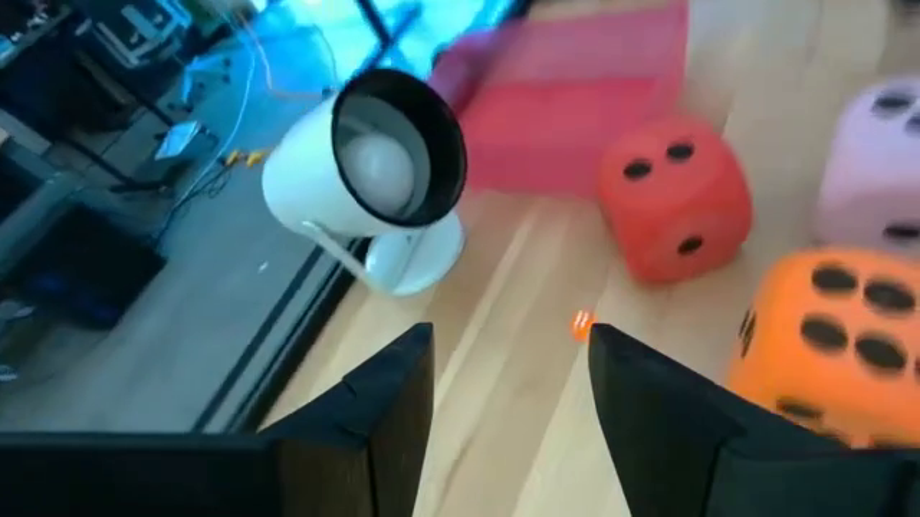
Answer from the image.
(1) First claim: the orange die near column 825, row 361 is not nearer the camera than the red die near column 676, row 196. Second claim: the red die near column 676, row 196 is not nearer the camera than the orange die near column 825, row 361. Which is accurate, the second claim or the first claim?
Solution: The second claim.
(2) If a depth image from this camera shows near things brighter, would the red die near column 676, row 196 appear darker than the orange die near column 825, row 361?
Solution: Yes.
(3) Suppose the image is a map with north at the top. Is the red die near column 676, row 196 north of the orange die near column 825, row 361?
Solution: Yes.
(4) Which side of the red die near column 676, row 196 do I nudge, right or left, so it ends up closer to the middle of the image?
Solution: Right.
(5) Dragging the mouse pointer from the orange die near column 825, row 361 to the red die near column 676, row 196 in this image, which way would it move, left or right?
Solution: Left.
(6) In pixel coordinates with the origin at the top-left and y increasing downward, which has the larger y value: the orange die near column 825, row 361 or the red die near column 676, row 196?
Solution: The orange die.
